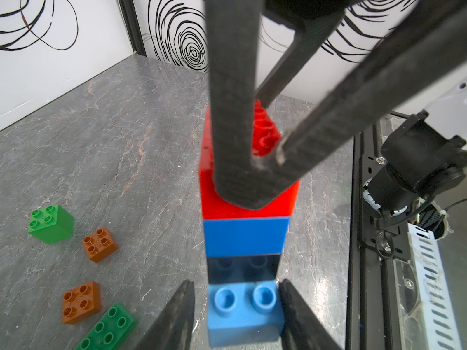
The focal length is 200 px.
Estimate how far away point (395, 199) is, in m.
0.31
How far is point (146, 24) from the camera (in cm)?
63.3
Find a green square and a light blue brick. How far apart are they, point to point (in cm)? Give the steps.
Green square: pixel (50, 224), depth ≈ 26.2 cm
Light blue brick: pixel (245, 311), depth ≈ 8.1 cm
Gap in the image plane ≈ 25.1 cm
Depth gap = 26.2 - 8.1 = 18.1 cm
Straight-line distance = sqrt(gap in the image plane^2 + depth gap^2) = sqrt(25.1^2 + 18.1^2) = 30.9 cm
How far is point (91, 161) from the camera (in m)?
0.38
